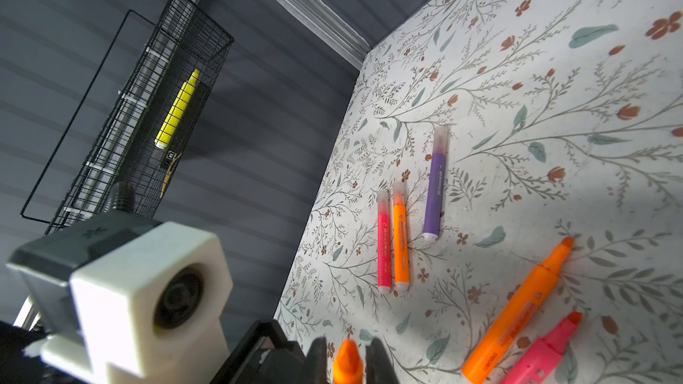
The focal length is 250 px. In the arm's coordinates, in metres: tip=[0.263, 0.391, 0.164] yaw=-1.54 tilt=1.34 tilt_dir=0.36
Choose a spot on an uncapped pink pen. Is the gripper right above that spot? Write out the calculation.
Uncapped pink pen: pixel (520, 379)
Going straight down, the gripper lands at: (352, 354)
Error right in the image ≈ -0.001 m
Error up in the image ≈ 0.006 m, after correcting for the viewing angle (in raw pixels, the point is below the landing spot)
Image right, in the arm's axes = (cos(yaw), sin(yaw)) = (cos(-1.54), sin(-1.54)) = (0.031, -1.000)
Image up, in the arm's axes = (-sin(yaw), cos(yaw)) = (1.000, 0.031)
Move = error right · image right + error up · image up = -0.001 · (0.031, -1.000) + 0.006 · (1.000, 0.031) = (0.006, 0.001) m
New position = tip + move = (0.263, 0.391) + (0.006, 0.001) = (0.269, 0.392) m
Length of the move = √(0.006² + 0.001²) = 0.006 m
Lined up (within 0.02 m)? 0.006 < 0.02, so yes
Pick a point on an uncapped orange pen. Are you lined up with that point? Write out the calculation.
Uncapped orange pen: pixel (516, 313)
Going straight down, the gripper lands at: (352, 354)
Error right in the image ≈ 0.012 m
Error up in the image ≈ 0.041 m
Image right, in the arm's axes = (cos(yaw), sin(yaw)) = (cos(-1.54), sin(-1.54)) = (0.031, -1.000)
Image up, in the arm's axes = (-sin(yaw), cos(yaw)) = (1.000, 0.031)
Move = error right · image right + error up · image up = 0.012 · (0.031, -1.000) + 0.041 · (1.000, 0.031) = (0.041, -0.011) m
New position = tip + move = (0.263, 0.391) + (0.041, -0.011) = (0.304, 0.380) m
Length of the move = √(0.041² + (-0.011)²) = 0.042 m
Lined up (within 0.02 m)? 0.042 ≥ 0.02, so no
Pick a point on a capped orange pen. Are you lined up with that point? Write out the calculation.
Capped orange pen: pixel (401, 243)
Going straight down, the gripper lands at: (352, 354)
Error right in the image ≈ -0.078 m, after correcting for the viewing angle (in raw pixels, the point is right of the landing spot)
Error up in the image ≈ 0.141 m
Image right, in the arm's axes = (cos(yaw), sin(yaw)) = (cos(-1.54), sin(-1.54)) = (0.031, -1.000)
Image up, in the arm's axes = (-sin(yaw), cos(yaw)) = (1.000, 0.031)
Move = error right · image right + error up · image up = -0.078 · (0.031, -1.000) + 0.141 · (1.000, 0.031) = (0.139, 0.082) m
New position = tip + move = (0.263, 0.391) + (0.139, 0.082) = (0.402, 0.473) m
Length of the move = √(0.139² + 0.082²) = 0.161 m
Lined up (within 0.02 m)? 0.161 ≥ 0.02, so no
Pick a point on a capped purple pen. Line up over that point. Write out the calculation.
Capped purple pen: pixel (434, 188)
Going straight down, the gripper lands at: (352, 354)
Error right in the image ≈ -0.019 m, after correcting for the viewing angle (in raw pixels, the point is right of the landing spot)
Error up in the image ≈ 0.176 m
Image right, in the arm's axes = (cos(yaw), sin(yaw)) = (cos(-1.54), sin(-1.54)) = (0.031, -1.000)
Image up, in the arm's axes = (-sin(yaw), cos(yaw)) = (1.000, 0.031)
Move = error right · image right + error up · image up = -0.019 · (0.031, -1.000) + 0.176 · (1.000, 0.031) = (0.175, 0.024) m
New position = tip + move = (0.263, 0.391) + (0.175, 0.024) = (0.438, 0.415) m
Length of the move = √(0.175² + 0.024²) = 0.177 m
Lined up to begin with (within 0.02 m)? 0.177 ≥ 0.02, so no
